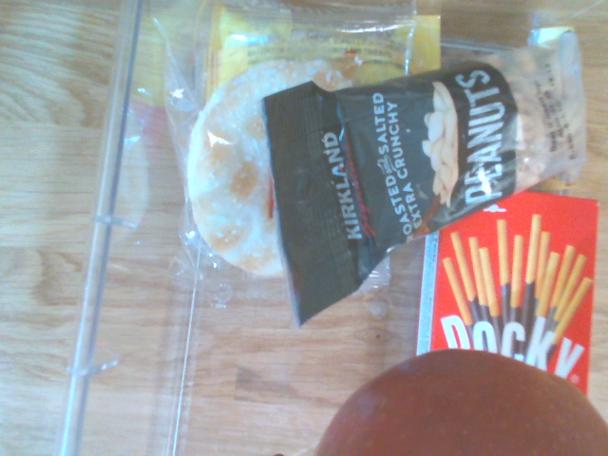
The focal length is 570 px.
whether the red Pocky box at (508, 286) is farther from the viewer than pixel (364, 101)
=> yes
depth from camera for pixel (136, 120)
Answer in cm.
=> The depth is 25.7 cm.
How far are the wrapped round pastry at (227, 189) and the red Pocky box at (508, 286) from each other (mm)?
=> roughly 115 mm
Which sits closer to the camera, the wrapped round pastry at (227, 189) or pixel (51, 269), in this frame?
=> Looks like the wrapped round pastry at (227, 189).
